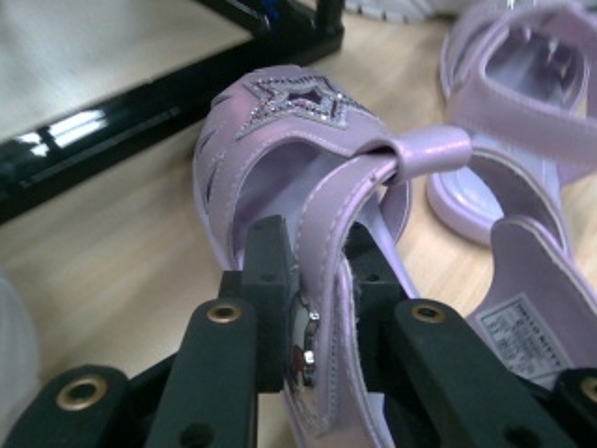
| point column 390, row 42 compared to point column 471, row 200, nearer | point column 471, row 200 |
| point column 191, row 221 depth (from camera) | 158 millimetres |
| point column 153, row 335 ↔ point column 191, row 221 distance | 48 millimetres |
